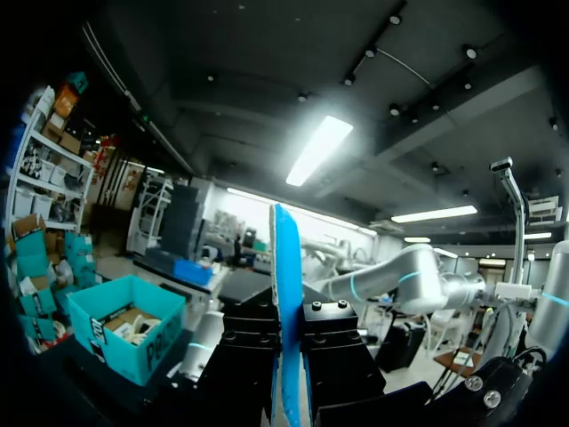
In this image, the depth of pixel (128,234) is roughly 2.81 m.
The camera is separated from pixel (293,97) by 2.08 m.
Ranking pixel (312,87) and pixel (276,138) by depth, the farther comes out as pixel (276,138).
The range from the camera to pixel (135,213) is 2.97 m.
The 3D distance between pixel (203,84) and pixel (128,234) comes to 3.18 m.
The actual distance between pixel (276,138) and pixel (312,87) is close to 1.28 m.
